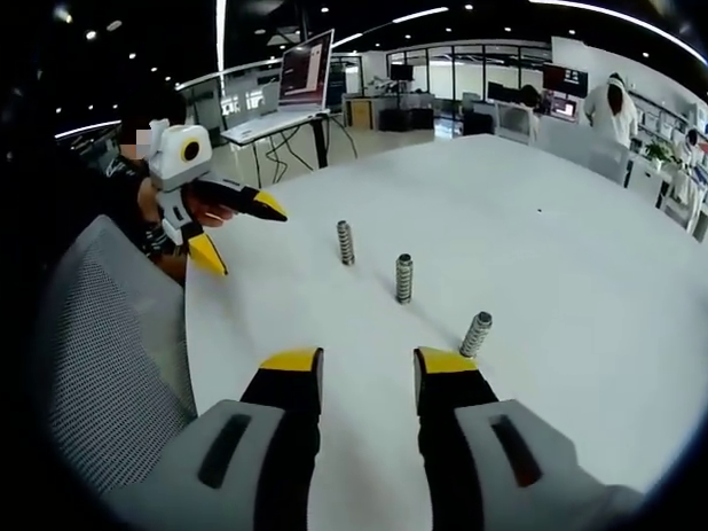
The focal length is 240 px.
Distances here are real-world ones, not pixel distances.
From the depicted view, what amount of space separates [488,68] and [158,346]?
19.439 ft

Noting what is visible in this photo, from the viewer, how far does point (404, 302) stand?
0.263 metres

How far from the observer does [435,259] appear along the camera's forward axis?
0.321 meters

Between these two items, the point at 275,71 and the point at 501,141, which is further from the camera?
the point at 275,71

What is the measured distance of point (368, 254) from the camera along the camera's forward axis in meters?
0.344

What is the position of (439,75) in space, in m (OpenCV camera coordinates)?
(1.937, -4.304, 4.022)

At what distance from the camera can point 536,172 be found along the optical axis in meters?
0.592

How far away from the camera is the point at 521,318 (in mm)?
220

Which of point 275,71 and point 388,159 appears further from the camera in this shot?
point 275,71

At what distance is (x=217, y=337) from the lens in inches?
9.43

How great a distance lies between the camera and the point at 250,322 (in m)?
0.258

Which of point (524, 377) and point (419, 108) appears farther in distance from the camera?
point (419, 108)

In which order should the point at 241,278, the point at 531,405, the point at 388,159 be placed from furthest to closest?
the point at 388,159, the point at 241,278, the point at 531,405

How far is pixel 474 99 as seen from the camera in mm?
3068

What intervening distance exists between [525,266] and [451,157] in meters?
0.521

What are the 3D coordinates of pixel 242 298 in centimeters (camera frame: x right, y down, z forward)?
(-14.5, 4.4, 29.0)

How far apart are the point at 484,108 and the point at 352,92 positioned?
3289mm

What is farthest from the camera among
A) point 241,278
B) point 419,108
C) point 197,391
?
point 419,108

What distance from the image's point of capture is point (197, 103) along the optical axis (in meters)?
3.824

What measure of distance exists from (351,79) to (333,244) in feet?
20.450

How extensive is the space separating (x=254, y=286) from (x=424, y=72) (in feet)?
20.521

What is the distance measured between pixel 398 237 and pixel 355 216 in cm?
10.5

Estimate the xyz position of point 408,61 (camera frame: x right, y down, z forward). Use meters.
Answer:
(1.326, -4.997, 4.307)
